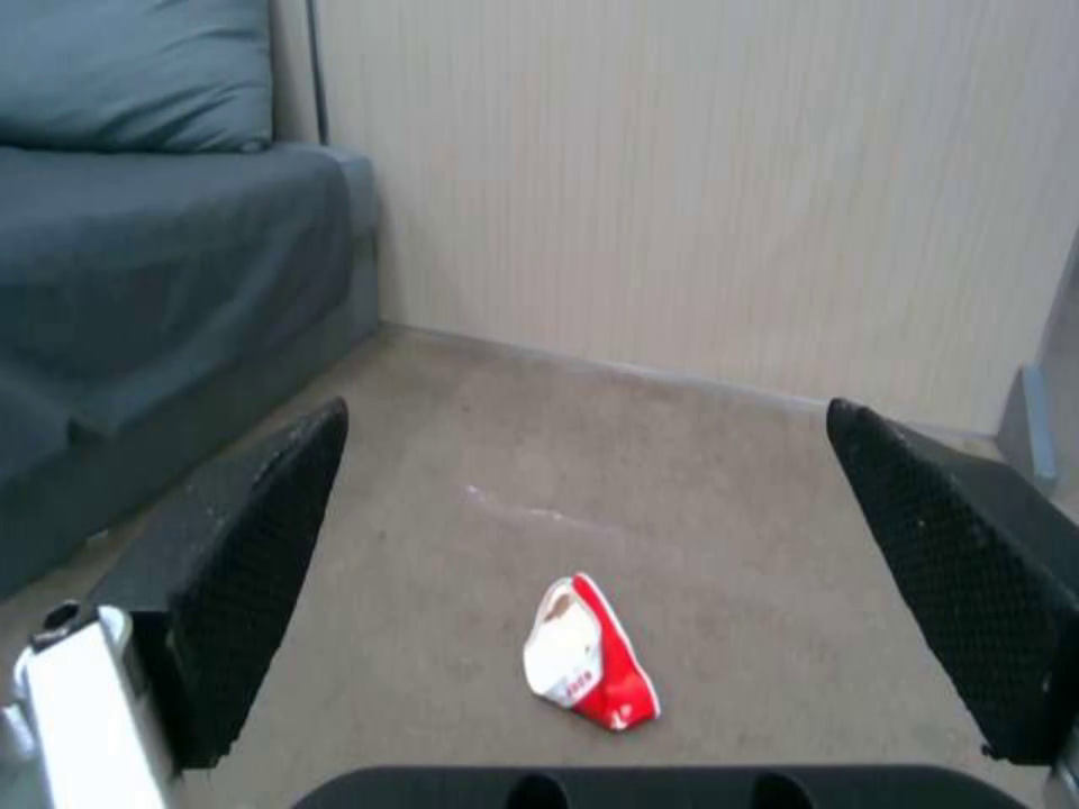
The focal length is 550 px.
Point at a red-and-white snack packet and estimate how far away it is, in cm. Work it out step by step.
Position in the image: (582, 666)
Edge pixels: (531, 689), (627, 638)
Size in pixels = √((627 - 531)² + (689 - 638)²) = 109 px
True size ≈ 10.7 cm
Depth = focal length × true size / size in pixels = 550 × 10.7 / 109 = 54.0 cm
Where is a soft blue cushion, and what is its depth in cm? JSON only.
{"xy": [99, 74], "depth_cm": 93.0}
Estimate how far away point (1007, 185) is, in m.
0.840
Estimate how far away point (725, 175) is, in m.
0.963
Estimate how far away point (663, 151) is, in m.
0.982
